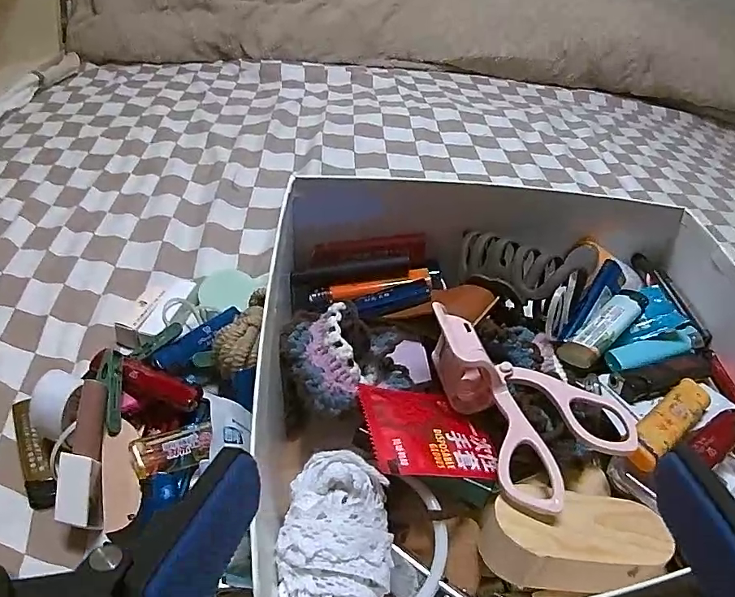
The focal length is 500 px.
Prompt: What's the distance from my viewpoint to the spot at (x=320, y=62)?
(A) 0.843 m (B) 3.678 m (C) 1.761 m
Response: (A)

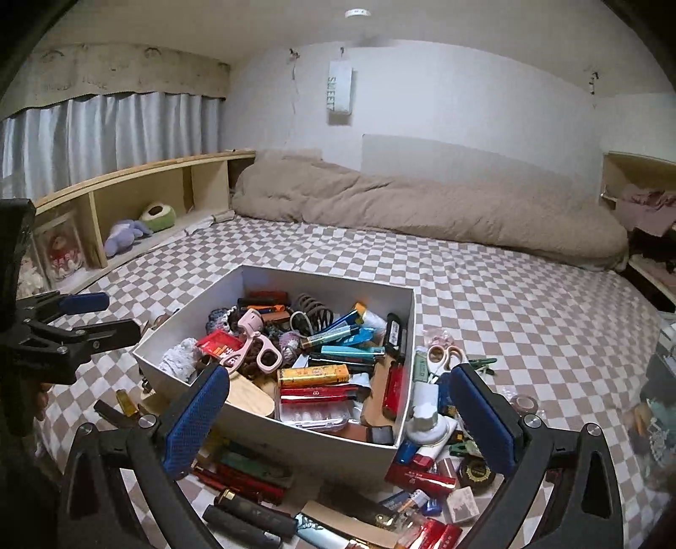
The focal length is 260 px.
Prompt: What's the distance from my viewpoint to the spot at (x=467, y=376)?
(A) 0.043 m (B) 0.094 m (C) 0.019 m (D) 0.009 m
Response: (B)

